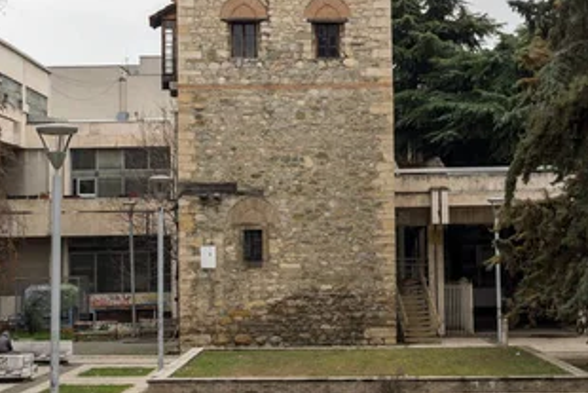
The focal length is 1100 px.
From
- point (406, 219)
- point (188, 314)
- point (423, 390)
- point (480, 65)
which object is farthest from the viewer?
point (480, 65)

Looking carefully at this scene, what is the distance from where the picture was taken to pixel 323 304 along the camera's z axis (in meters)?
28.3

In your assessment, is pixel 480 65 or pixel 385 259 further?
pixel 480 65

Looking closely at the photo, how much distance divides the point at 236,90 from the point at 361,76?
127 inches

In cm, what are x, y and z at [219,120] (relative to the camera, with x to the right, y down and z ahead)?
(-191, -194, 2825)

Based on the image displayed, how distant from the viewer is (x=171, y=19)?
1274 inches

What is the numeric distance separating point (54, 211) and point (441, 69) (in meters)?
28.2

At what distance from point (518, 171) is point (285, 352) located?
7.86 metres

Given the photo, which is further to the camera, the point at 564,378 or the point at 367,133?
the point at 367,133

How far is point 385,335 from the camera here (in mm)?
28354

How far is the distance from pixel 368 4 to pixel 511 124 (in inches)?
426

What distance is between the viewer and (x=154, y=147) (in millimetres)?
44435

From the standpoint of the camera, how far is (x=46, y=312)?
38.9m

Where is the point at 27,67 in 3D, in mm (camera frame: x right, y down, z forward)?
(-11628, -5657, 48807)

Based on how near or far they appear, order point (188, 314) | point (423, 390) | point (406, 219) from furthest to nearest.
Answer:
point (406, 219)
point (188, 314)
point (423, 390)

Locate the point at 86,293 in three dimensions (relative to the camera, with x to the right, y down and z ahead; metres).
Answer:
(-8.12, 3.77, 44.19)

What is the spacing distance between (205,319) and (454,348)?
628cm

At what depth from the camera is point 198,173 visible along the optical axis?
28257 mm

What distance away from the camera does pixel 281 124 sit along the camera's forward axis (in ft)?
92.7

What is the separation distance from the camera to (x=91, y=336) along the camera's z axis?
36954 mm

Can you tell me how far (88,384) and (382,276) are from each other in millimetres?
8749

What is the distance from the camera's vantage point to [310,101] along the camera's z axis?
28280mm

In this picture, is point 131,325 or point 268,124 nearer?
point 268,124
